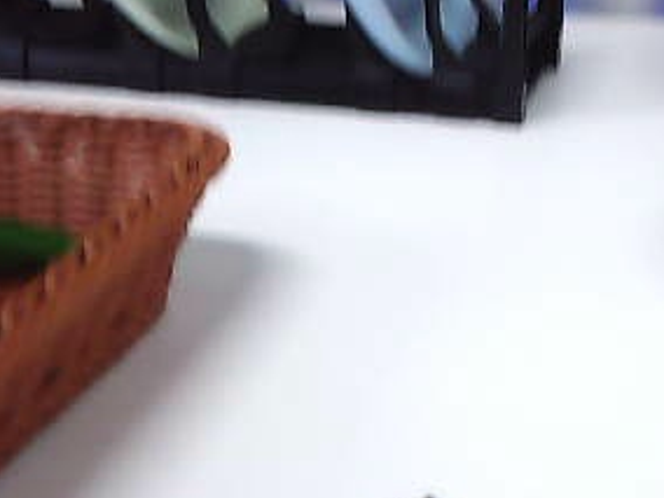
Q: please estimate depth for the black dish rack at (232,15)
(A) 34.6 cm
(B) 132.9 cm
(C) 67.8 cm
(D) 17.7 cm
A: C
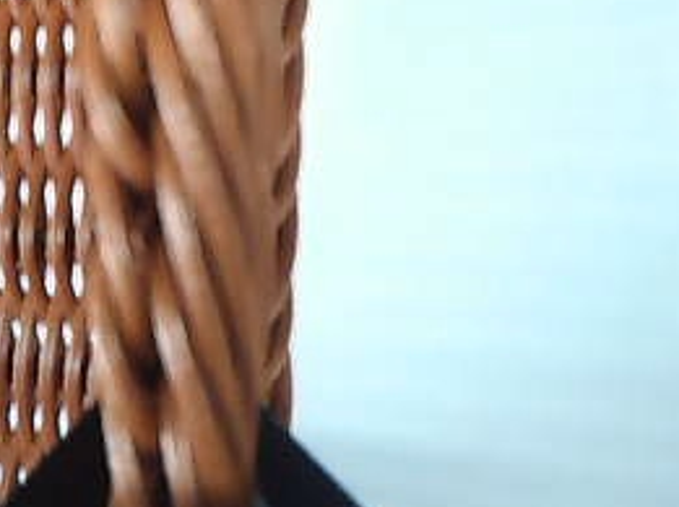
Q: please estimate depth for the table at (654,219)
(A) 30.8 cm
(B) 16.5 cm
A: A
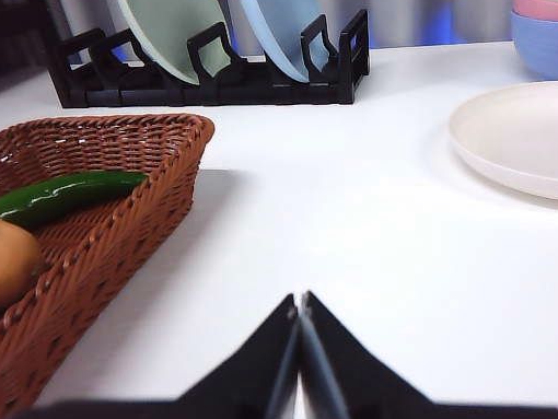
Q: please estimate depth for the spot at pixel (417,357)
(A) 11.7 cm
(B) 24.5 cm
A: B
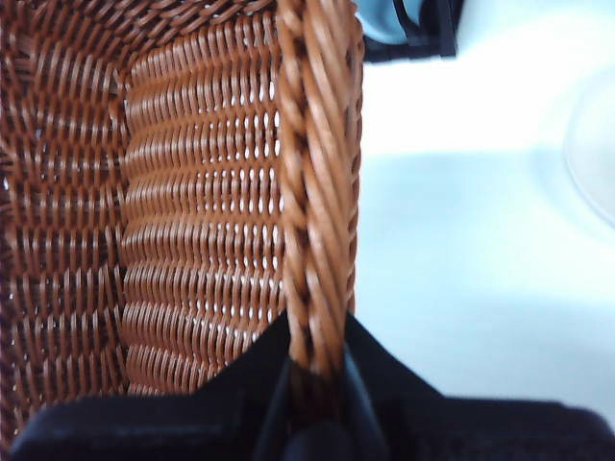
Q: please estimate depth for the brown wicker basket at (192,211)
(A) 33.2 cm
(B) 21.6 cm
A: B
